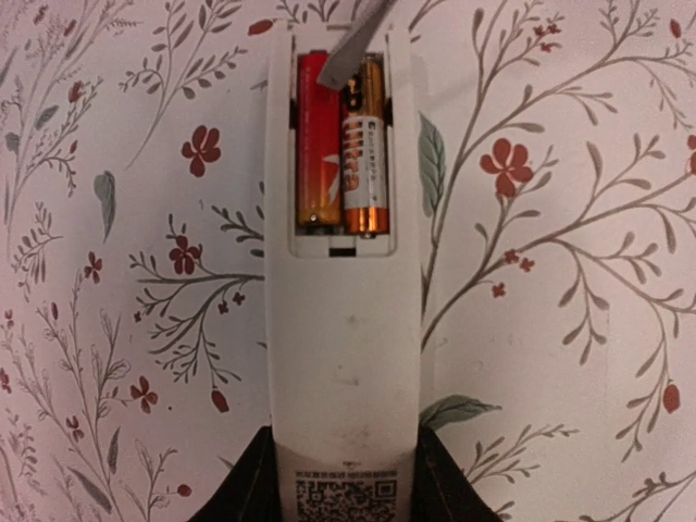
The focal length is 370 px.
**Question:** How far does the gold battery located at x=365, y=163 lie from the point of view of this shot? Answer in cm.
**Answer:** Approx. 8.1 cm.

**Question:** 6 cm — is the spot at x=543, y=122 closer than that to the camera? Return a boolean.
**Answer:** False

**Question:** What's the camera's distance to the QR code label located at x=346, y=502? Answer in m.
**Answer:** Approx. 0.079 m.

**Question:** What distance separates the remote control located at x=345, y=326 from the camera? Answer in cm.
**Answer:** Approx. 8.0 cm.

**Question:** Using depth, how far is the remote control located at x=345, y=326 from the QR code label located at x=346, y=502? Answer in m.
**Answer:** Approx. 0.046 m.

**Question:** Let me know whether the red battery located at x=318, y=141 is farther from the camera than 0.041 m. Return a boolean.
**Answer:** True

